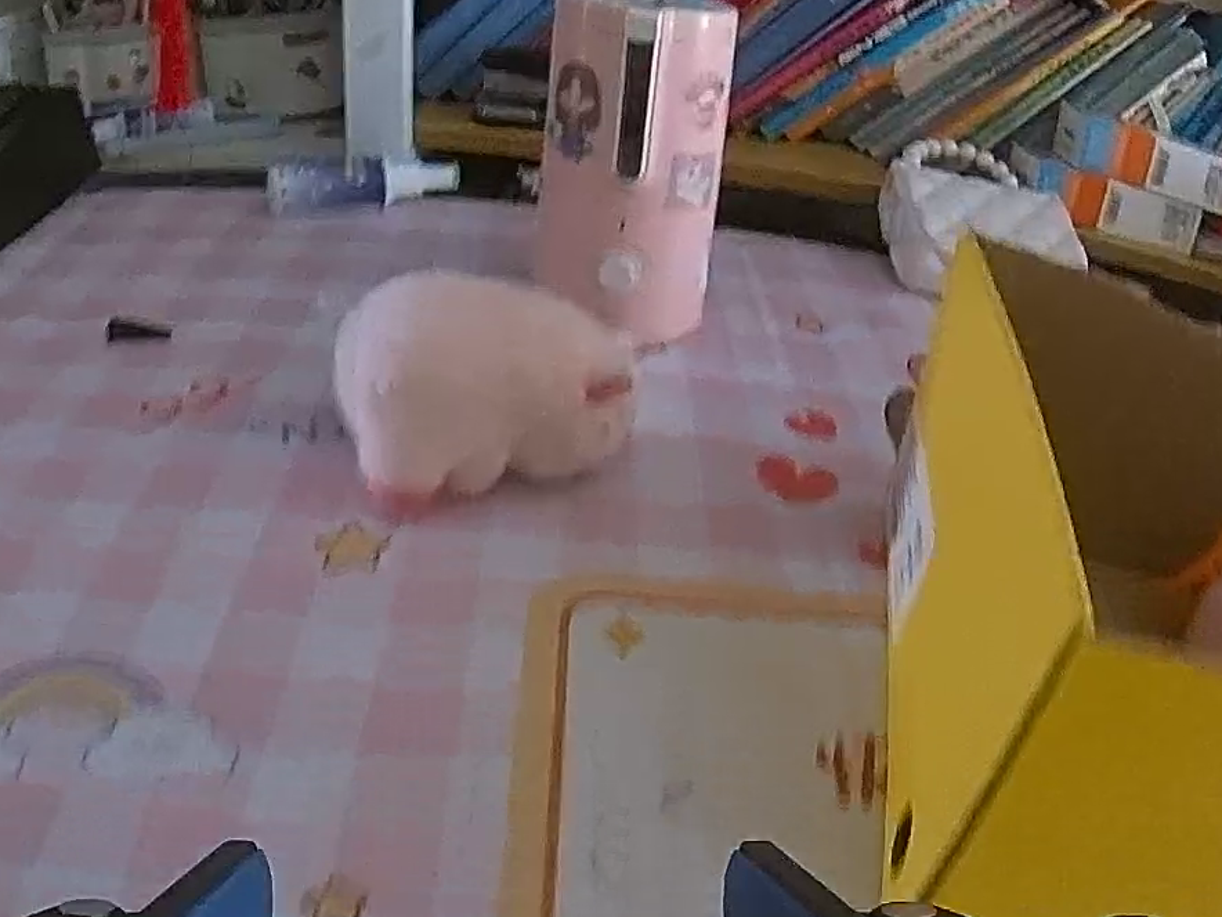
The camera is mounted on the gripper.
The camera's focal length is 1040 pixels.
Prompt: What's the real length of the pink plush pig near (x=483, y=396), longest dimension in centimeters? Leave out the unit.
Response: 11.0

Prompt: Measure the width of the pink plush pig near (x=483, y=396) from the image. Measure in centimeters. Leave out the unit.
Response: 7.1

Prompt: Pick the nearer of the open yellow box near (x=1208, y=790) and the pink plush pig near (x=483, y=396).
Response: open yellow box

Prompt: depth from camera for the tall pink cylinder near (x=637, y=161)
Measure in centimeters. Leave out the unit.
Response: 40.4

